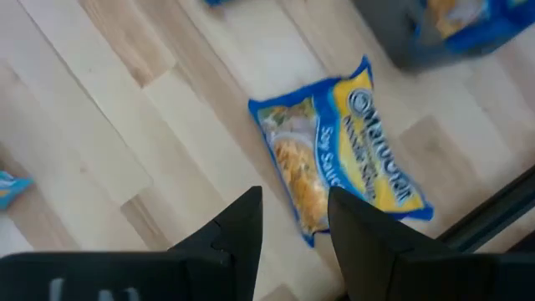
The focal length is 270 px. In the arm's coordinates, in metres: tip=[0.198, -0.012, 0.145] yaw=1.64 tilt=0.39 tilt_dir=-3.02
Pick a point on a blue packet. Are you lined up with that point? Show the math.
Blue packet: pixel (13, 185)
Going straight down, the gripper lands at: (286, 177)
Error right in the image ≈ -0.242 m
Error up in the image ≈ -0.008 m
Image right, in the arm's axes = (cos(yaw), sin(yaw)) = (cos(1.64), sin(1.64)) = (-0.069, 0.998)
Image up, in the arm's axes = (-sin(yaw), cos(yaw)) = (-0.998, -0.069)
Move = error right × image right + error up × image up = -0.242 × (-0.069, 0.998) + (-0.008) × (-0.998, -0.069) = (0.025, -0.241) m
Goal = tip + move = (0.198, -0.012) + (0.025, -0.241) = (0.223, -0.253) m
Distance to move = √(0.025² + (-0.241)²) = 0.242 m
Lined up (within 0.02 m)? 0.242 ≥ 0.02, so no
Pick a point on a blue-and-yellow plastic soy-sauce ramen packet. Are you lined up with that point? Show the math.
Blue-and-yellow plastic soy-sauce ramen packet: pixel (318, 122)
Going straight down, the gripper lands at: (286, 177)
Error right in the image ≈ 0.025 m
Error up in the image ≈ 0.046 m
Image right, in the arm's axes = (cos(yaw), sin(yaw)) = (cos(1.64), sin(1.64)) = (-0.069, 0.998)
Image up, in the arm's axes = (-sin(yaw), cos(yaw)) = (-0.998, -0.069)
Move = error right × image right + error up × image up = 0.025 × (-0.069, 0.998) + 0.046 × (-0.998, -0.069) = (-0.048, 0.022) m
Goal = tip + move = (0.198, -0.012) + (-0.048, 0.022) = (0.150, 0.010) m
Distance to move = √((-0.048)² + 0.022²) = 0.053 m
Lined up (within 0.02 m)? 0.053 ≥ 0.02, so no
